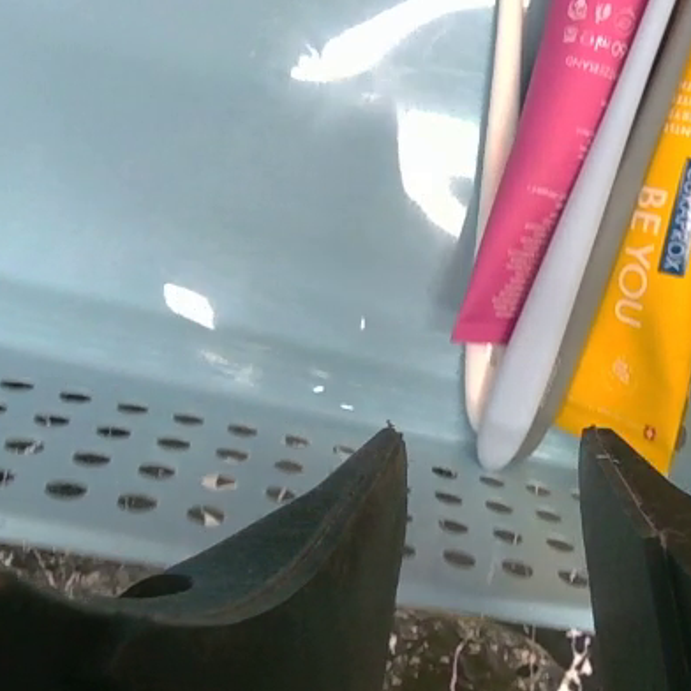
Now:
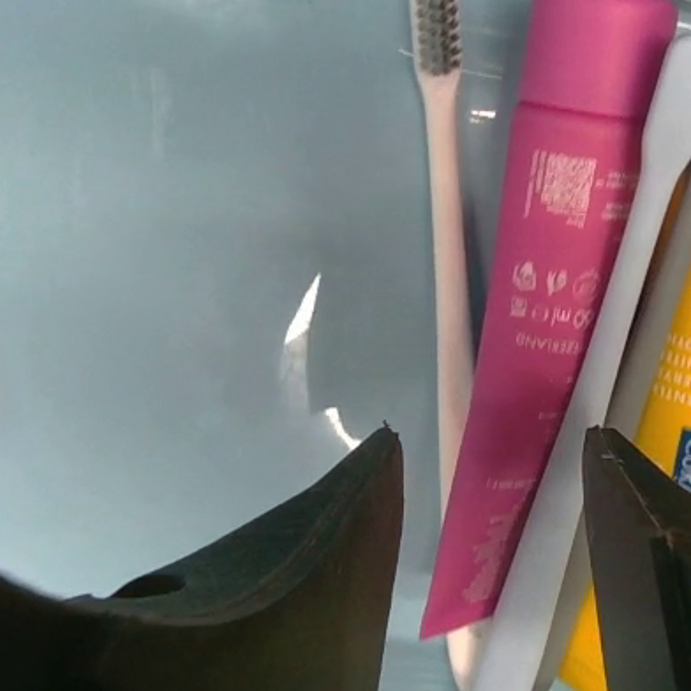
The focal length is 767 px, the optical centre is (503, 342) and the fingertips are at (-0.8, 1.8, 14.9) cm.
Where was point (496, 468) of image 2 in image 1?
[535, 176]
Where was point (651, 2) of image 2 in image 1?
out of view
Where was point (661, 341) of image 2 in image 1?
[676, 78]
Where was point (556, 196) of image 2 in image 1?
out of view
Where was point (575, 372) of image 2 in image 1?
[608, 97]
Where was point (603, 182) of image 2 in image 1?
out of view
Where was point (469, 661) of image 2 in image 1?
[483, 389]
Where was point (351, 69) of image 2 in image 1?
out of view
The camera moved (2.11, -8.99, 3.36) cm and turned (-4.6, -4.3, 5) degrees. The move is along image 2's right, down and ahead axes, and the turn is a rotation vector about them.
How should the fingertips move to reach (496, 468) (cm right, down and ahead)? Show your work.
Same point in image 1: (535, 176)
Lens distortion: small
Corrected for the turn = (535, 176) rotated by (4.6, 4.3, -5) degrees = (576, 104)
Disparity in y = 104 - 468 = -364 px
Pixels from centre = 104 - 342 = -238 px
Depth = (focal length × move down - pixels from centre × move ahead) / disparity = (767 × (-8.99) - (-238) × 3.36) / (-364) = (-6895.33 - (-799.68)) / (-364) = -6095.65 / (-364) = 16.7 cm
Right of the camera = (x - centre x) × depth / focal length = (496 - 503) × 16.7 / 767 = -0.2 cm
Down from the camera = (y - centre y) × depth / focal length = (468 - 342) × 16.7 / 767 = 2.7 cm
From the fingertips = (right, down, depth) - fingertips = (-0.2, 2.7, 16.7) - (-0.8, 1.8, 14.9) = (0.6, 0.9, 1.8) cm
Between the fingers? no
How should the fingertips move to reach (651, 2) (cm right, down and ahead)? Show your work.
Same point in image 1: out of view, so can't triangulate
Depth by eye ≈ 13.6 cm
Right of the camera = (x - centre x) × depth / focal length = (651 - 503) × 13.6 / 767 = 2.6 cm
Down from the camera = (y - centre y) × depth / focal length = (2 - 342) × 13.6 / 767 = -6.0 cm
From the fingertips = (right, down, depth) - fingertips = (2.6, -6.0, 13.6) - (-0.8, 1.8, 14.9) = (3.4, -7.8, -1.3) cm
Between the fingers? no
